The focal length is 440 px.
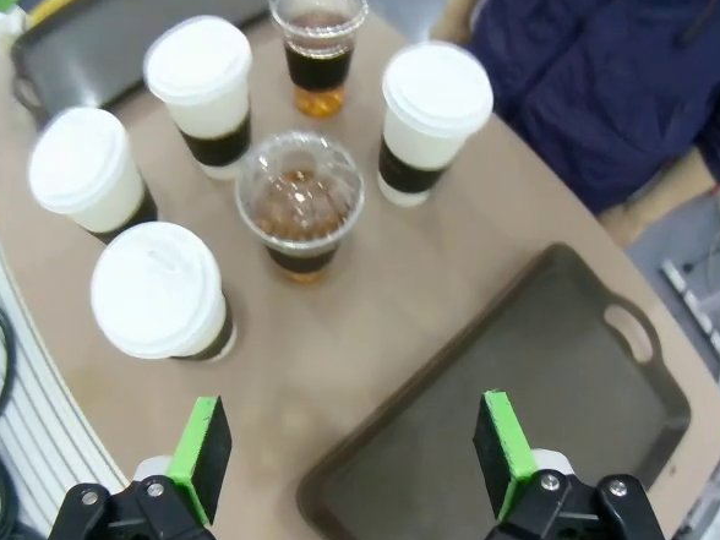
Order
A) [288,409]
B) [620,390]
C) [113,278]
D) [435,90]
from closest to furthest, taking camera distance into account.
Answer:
[113,278] → [435,90] → [288,409] → [620,390]

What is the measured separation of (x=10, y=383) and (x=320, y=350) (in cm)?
48.9

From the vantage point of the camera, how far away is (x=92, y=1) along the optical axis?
0.526 meters

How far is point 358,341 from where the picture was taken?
42.7 cm

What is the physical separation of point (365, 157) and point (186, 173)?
202mm

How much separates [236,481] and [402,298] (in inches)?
9.58

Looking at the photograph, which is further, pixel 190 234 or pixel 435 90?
pixel 435 90

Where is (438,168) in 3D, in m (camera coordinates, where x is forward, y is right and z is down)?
(0.396, 0.072, -0.093)

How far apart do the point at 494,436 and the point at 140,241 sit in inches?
9.50

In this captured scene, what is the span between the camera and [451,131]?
12.77 inches

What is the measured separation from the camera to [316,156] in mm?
290

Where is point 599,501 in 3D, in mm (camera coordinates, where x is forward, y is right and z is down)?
(81, 55, 53)

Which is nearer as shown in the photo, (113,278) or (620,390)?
(113,278)

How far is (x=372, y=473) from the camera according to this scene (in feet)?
1.269

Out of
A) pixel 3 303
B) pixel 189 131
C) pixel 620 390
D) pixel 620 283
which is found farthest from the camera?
pixel 3 303

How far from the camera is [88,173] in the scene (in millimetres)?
208

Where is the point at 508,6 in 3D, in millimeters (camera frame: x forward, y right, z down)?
(477, 190, -339)

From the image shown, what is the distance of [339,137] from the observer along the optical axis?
495 mm

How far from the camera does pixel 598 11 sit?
39.0 centimetres

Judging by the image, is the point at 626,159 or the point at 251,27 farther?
the point at 251,27

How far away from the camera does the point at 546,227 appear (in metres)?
0.490

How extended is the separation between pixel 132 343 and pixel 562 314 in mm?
420

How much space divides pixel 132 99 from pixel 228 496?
47.7cm
